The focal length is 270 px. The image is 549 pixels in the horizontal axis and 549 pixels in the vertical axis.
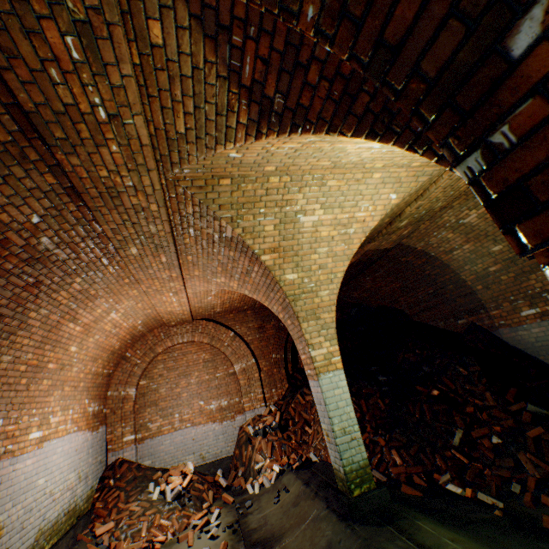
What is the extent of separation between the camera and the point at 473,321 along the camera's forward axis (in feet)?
23.0

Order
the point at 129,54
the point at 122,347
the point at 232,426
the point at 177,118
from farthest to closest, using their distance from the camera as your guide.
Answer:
the point at 232,426
the point at 122,347
the point at 177,118
the point at 129,54

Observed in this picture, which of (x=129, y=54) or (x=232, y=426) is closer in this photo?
(x=129, y=54)

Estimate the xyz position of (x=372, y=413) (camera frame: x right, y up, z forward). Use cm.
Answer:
(258, -366, 720)

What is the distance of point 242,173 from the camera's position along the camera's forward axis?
10.9 feet

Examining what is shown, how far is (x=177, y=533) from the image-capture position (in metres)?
5.62

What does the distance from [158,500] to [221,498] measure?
1513 millimetres

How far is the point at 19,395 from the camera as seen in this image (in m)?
4.25

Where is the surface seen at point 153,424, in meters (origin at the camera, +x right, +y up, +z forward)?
(-3.67, -4.52, 8.29)

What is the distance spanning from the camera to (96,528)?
5.62 m

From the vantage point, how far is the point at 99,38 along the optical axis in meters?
1.76

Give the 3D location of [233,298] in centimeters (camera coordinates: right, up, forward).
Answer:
(-121, -72, 812)

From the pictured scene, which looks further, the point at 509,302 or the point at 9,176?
the point at 509,302

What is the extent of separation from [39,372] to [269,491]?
5.13m

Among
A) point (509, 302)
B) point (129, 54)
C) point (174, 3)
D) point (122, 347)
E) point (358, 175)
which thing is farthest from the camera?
point (122, 347)

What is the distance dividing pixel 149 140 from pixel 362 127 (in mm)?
1897

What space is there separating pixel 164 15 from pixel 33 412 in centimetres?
590

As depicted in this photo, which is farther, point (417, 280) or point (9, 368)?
point (417, 280)

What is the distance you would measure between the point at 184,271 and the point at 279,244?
7.69ft

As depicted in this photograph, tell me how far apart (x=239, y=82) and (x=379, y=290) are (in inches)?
329

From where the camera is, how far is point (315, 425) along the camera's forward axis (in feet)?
24.3

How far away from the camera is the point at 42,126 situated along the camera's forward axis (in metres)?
2.18

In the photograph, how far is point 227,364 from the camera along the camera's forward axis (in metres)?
9.38
